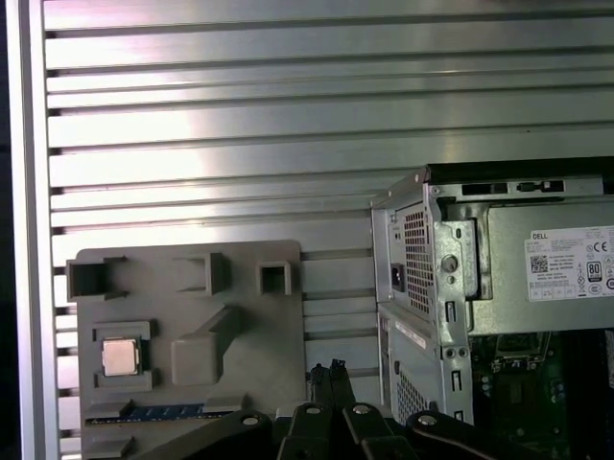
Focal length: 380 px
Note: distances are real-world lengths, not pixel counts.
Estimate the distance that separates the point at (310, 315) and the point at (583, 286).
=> About 9.0 inches.
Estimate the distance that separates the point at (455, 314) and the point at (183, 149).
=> About 11.7 inches.
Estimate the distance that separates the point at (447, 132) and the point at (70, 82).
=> About 15.3 inches.
